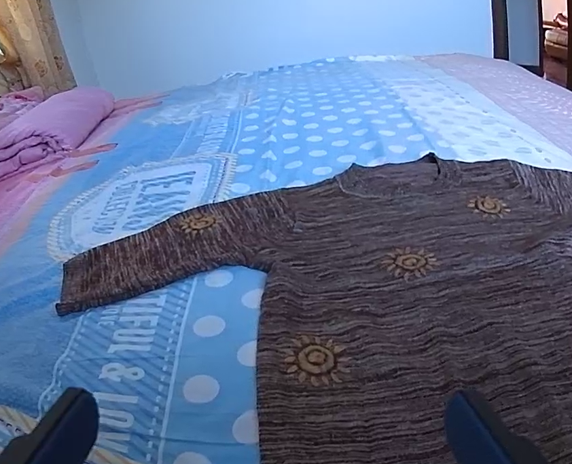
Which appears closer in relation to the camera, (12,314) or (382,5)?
(12,314)

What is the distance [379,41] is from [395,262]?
220.4 centimetres

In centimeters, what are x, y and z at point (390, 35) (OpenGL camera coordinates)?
(61.9, 117.1, -221.2)

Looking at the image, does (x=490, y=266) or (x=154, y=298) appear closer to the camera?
(x=490, y=266)

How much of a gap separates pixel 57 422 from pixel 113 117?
137.1 centimetres

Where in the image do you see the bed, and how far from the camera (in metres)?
(157, 352), 0.350 metres

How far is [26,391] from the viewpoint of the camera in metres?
0.309

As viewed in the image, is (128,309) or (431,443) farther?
(128,309)

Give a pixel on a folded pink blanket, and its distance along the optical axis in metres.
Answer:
(21, 135), 0.953 metres

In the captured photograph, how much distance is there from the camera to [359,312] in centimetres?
35.9

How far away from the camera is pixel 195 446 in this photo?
0.879 feet

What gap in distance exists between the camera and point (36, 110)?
3.459ft

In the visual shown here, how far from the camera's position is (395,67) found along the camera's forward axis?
4.184 ft

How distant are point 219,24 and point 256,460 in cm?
239.2

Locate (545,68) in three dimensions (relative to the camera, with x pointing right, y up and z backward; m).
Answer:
(2.966, 1.947, -3.831)

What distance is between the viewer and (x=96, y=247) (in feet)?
1.707

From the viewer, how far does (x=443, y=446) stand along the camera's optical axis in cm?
24.1

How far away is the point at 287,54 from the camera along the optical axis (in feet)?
7.464

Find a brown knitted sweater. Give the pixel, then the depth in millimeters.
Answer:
(450, 324), 329 millimeters

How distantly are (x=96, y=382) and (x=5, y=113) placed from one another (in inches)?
46.42
